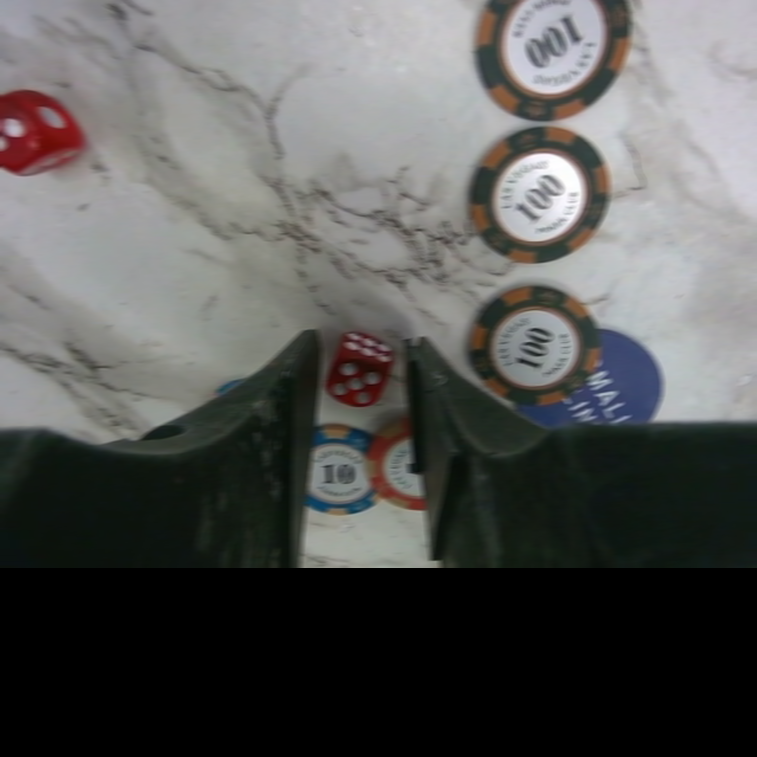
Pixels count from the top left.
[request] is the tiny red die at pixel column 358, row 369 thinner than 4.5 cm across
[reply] Yes.
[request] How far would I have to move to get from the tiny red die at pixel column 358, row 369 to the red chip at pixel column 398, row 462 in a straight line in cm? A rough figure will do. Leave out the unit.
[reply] 4
